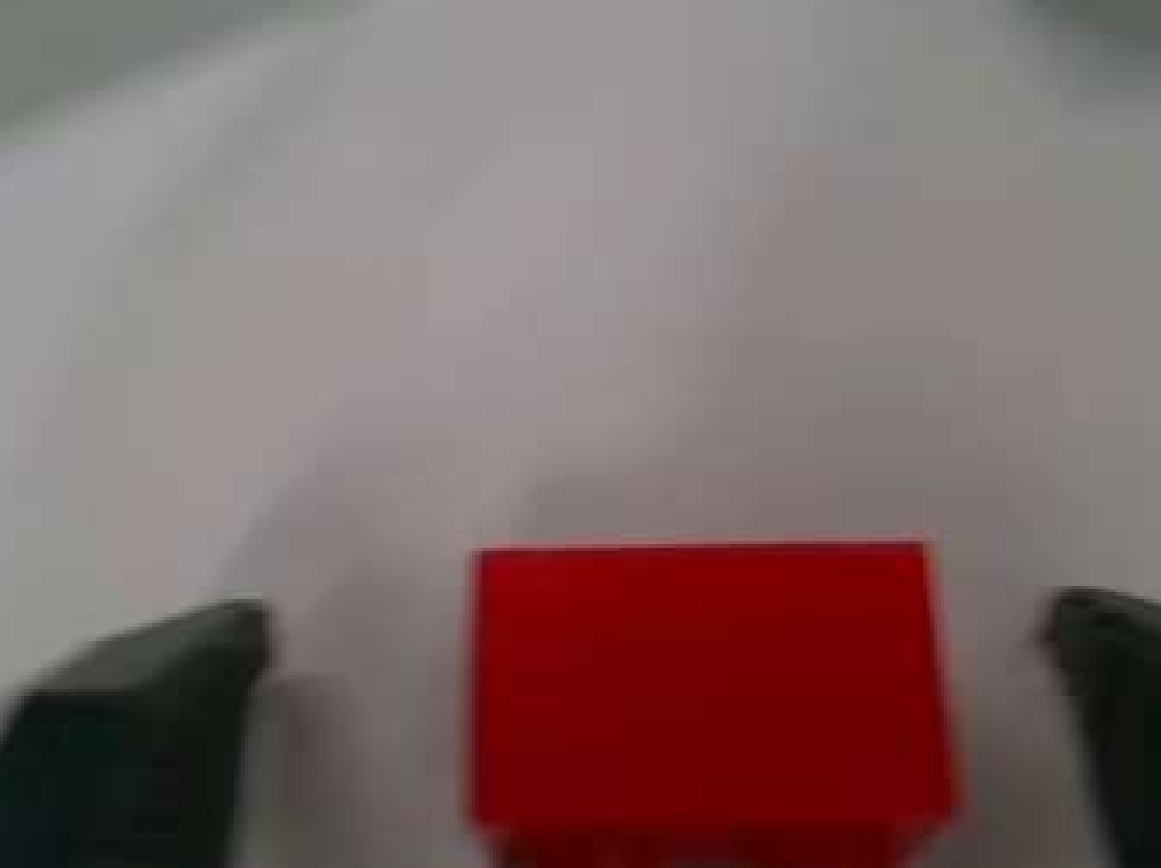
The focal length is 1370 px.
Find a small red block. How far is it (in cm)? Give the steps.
Position in the image: (707, 676)
Edge pixels: (468, 736), (947, 726)
Size in the image = sqrt((947 - 468)**2 + (736 - 726)**2) = 479 px
Real size ~ 3.1 cm
Distance = focal length * real size / size in the image = 1370 * 3.1 / 479 = 8.9 cm
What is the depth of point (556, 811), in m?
0.087
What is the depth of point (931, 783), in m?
0.086
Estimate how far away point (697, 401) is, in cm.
11.9
